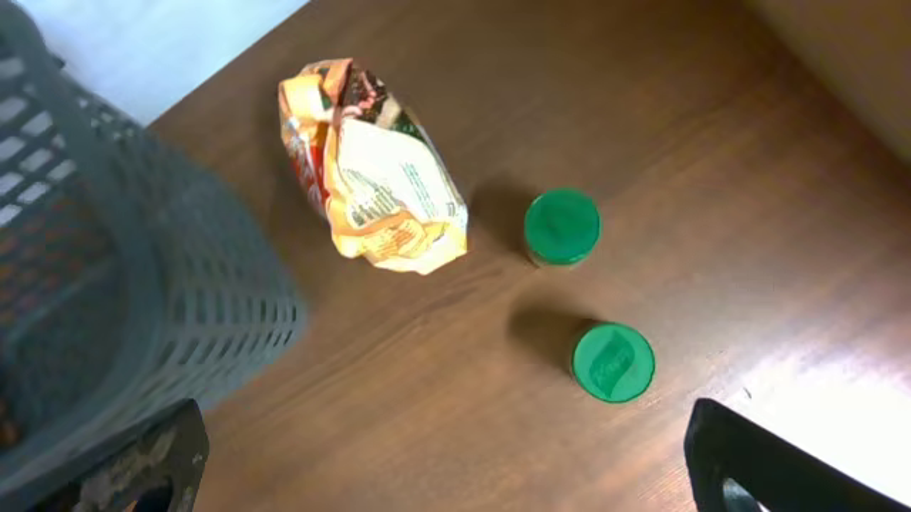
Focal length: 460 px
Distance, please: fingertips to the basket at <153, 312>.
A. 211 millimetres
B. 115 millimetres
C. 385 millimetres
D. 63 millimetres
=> A. 211 millimetres
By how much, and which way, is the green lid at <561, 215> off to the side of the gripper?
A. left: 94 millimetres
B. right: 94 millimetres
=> B. right: 94 millimetres
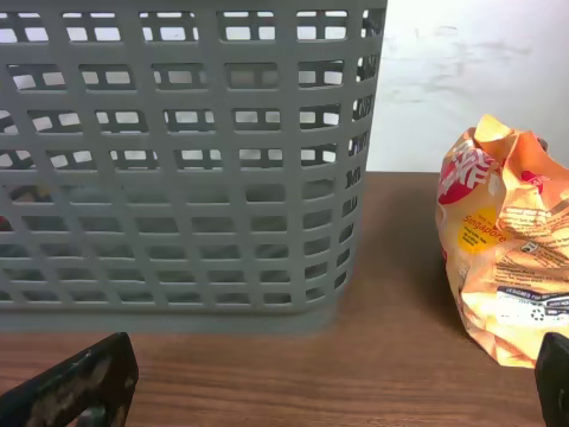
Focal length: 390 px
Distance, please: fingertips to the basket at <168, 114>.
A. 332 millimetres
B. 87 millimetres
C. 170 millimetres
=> C. 170 millimetres
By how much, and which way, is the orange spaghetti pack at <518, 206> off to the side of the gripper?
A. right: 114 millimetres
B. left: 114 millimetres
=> A. right: 114 millimetres
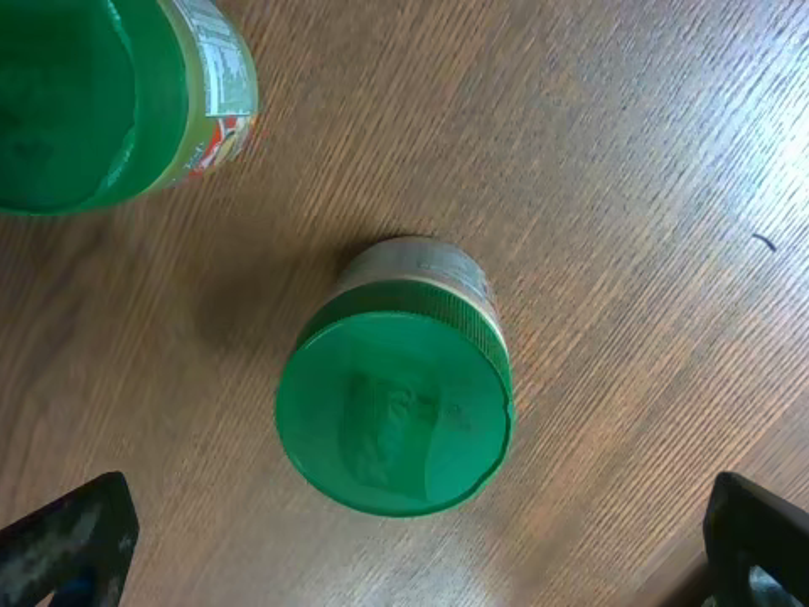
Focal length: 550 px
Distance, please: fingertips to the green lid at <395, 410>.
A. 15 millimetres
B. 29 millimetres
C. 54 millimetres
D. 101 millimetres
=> C. 54 millimetres
